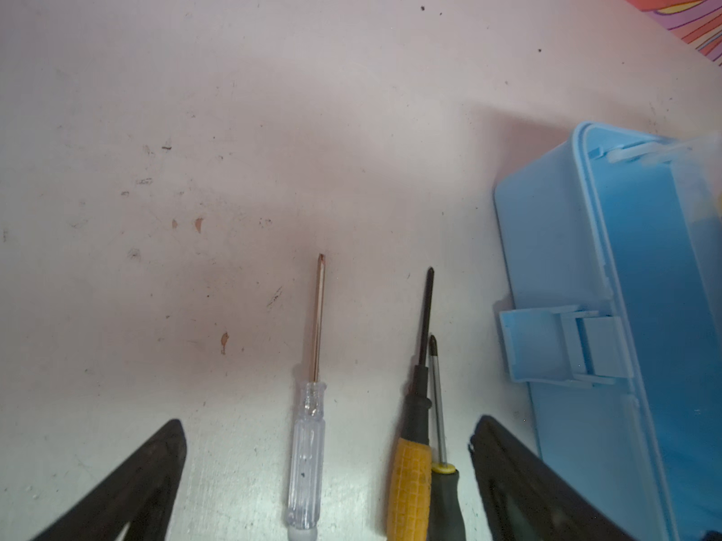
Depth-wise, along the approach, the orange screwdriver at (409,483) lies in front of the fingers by 40mm.
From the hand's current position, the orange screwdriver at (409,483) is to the right.
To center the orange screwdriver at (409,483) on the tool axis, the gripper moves 48mm right and 93mm down.
